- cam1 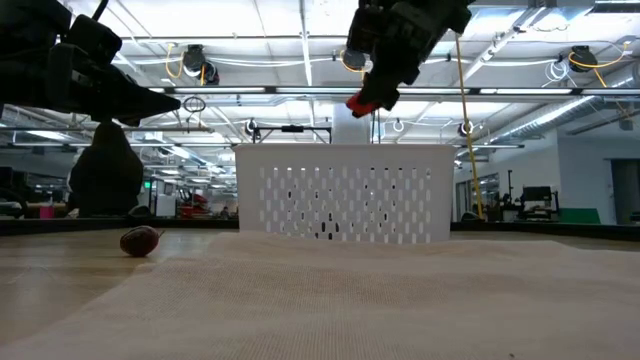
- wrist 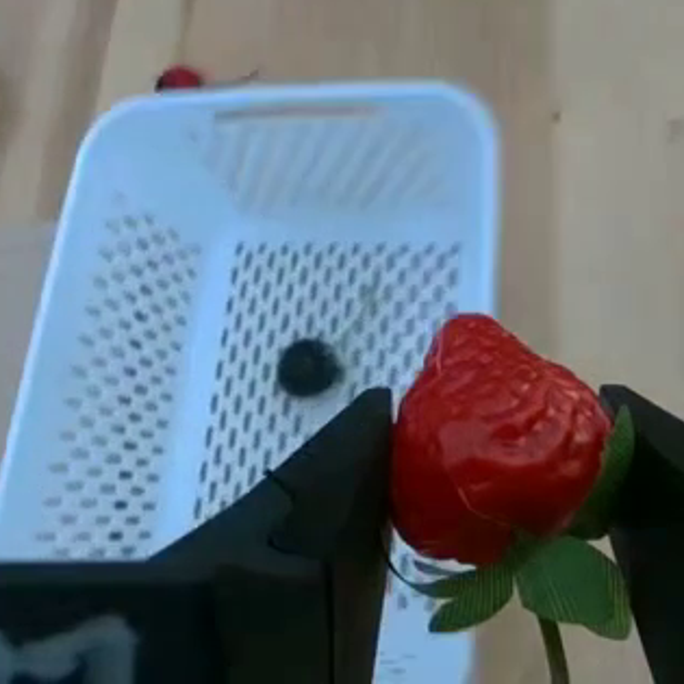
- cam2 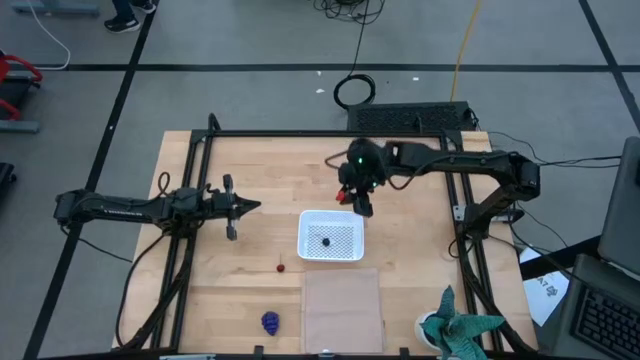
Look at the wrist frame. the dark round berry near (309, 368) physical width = 2.7 centimeters.
